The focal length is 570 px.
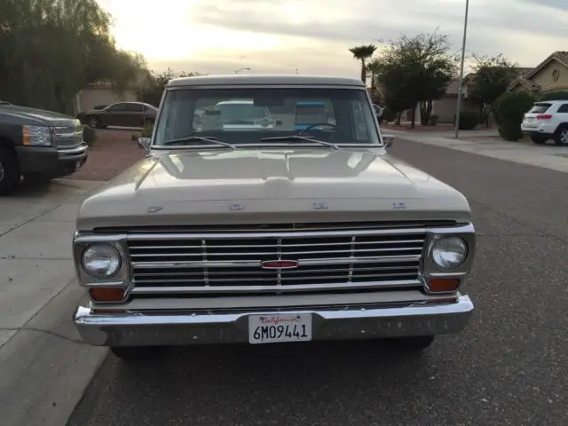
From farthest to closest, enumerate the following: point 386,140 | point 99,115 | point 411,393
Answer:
point 99,115 → point 386,140 → point 411,393

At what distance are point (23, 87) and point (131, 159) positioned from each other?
474cm

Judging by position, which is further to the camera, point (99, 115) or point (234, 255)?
point (99, 115)

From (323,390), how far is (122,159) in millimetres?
13107

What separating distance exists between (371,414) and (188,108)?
8.76 feet

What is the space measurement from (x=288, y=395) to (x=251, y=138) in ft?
6.47

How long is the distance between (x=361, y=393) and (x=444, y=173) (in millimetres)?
11585

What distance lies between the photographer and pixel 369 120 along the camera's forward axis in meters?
4.66

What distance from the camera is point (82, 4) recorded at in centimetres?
1825

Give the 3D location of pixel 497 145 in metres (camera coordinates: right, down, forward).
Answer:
(9.09, -2.85, 24.39)

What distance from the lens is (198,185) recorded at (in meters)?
3.04

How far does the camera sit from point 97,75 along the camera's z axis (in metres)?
23.7

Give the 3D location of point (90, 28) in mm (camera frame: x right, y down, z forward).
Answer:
(-6447, -6151, 19125)

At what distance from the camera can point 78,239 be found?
288 cm

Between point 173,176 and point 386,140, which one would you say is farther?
point 386,140

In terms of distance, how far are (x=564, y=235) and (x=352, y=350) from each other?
4668 millimetres

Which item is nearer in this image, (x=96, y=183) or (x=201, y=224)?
(x=201, y=224)

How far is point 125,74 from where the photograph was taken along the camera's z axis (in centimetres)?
2456

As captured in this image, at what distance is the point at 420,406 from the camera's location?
10.6 feet

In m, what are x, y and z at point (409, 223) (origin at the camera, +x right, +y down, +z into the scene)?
(0.65, 0.05, 2.95)

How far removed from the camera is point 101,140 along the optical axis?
21.7 meters

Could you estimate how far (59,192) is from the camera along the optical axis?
9.69 m

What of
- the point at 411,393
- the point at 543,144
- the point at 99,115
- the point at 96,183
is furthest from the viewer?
the point at 99,115
